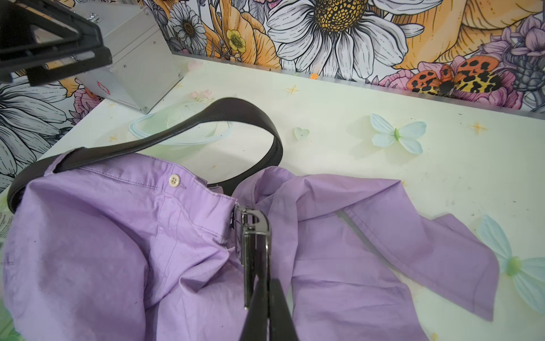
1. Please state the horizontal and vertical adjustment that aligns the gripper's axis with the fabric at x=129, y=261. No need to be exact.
left by 15 centimeters, down by 8 centimeters
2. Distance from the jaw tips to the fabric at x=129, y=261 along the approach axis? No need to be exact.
9 centimeters
